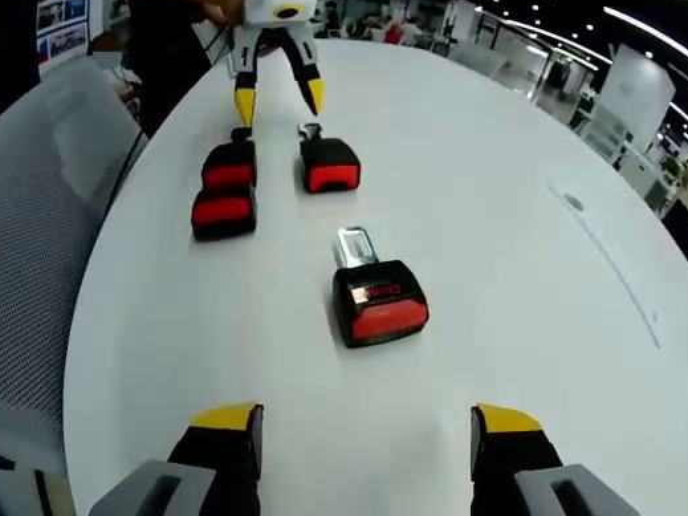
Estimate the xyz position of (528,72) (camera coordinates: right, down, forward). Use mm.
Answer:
(3470, -3659, 3649)

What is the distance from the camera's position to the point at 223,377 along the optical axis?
0.14 m

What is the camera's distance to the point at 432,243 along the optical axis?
0.746 ft

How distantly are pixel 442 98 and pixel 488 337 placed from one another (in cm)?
56.3

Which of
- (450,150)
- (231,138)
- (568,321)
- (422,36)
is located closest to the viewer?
(568,321)

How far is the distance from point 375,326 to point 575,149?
81.8 centimetres

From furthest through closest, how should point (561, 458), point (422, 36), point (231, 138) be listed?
1. point (422, 36)
2. point (231, 138)
3. point (561, 458)

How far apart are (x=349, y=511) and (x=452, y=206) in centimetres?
26.8

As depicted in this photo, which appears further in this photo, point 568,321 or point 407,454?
point 568,321

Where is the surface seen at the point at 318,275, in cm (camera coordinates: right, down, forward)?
(-1.8, 1.2, 19.7)

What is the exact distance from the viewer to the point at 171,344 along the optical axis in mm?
152

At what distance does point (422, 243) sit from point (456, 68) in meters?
1.20

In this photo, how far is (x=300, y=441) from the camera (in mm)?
126

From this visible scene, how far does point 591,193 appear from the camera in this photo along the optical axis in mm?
374

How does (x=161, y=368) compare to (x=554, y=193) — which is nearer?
(x=161, y=368)

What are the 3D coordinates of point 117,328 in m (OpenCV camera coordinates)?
(-0.167, 0.048, 0.151)

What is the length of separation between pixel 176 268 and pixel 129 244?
71 millimetres

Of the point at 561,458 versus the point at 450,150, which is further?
the point at 450,150

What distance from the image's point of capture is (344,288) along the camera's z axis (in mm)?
160

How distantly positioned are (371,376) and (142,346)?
0.503 feet

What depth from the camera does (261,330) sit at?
166mm

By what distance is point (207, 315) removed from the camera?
0.17 m

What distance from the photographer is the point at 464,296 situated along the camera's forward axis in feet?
0.64
